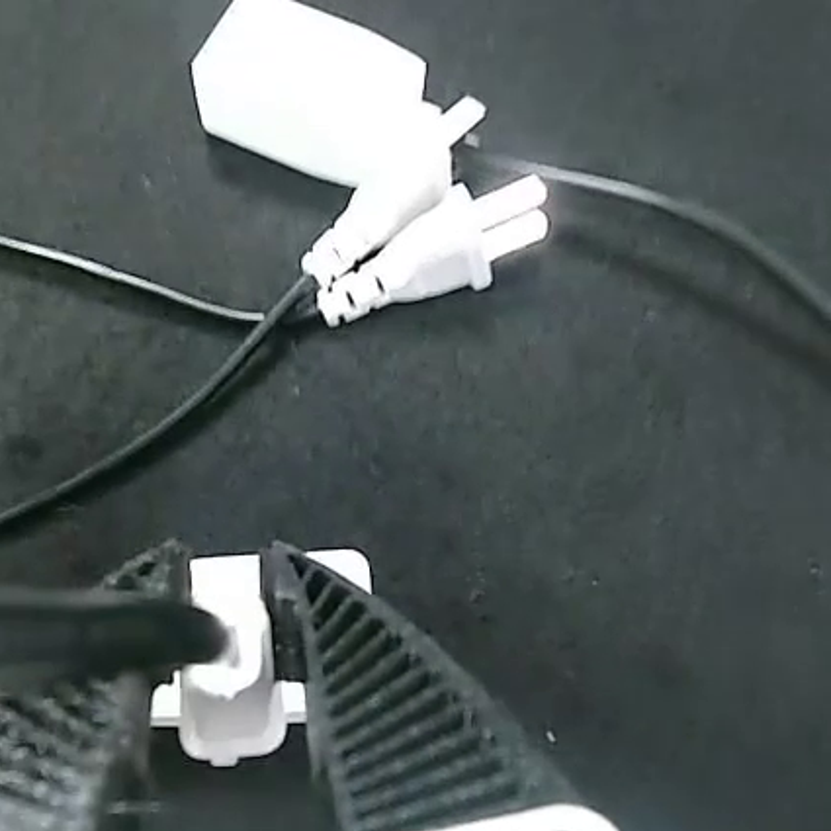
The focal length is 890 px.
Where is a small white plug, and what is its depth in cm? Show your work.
Position in the image: (448, 249)
Endpoints: (378, 308), (540, 182)
Size in the image = sqrt((540 - 378)**2 + (308 - 182)**2) = 205 px
Physical size ~ 4.3 cm
Depth = focal length * physical size / size in the image = 890 * 4.3 / 205 = 18.7 cm
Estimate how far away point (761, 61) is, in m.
0.218
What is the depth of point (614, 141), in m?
0.213
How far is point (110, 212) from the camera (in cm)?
21.7
